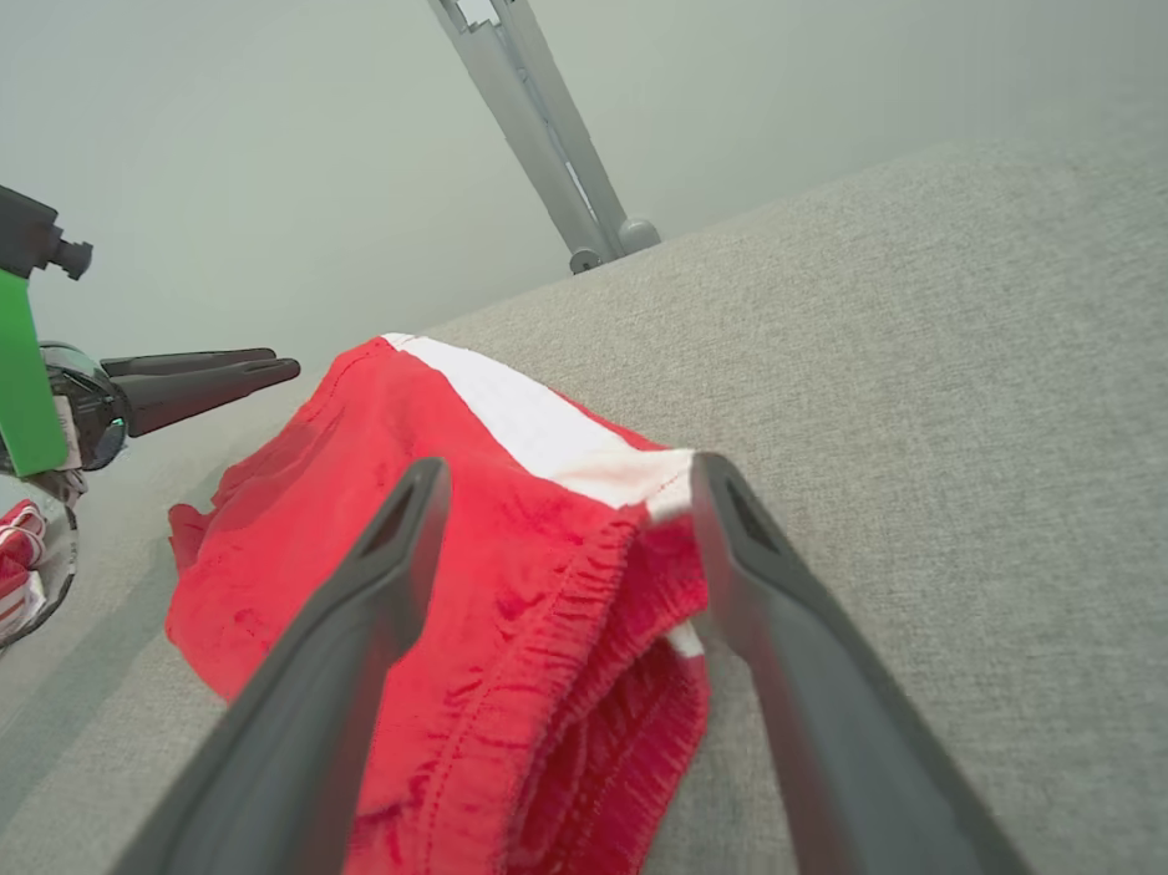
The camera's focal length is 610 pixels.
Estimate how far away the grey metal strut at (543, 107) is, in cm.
52.3
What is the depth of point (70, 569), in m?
0.41
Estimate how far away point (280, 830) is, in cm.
5.6
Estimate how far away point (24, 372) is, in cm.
23.2
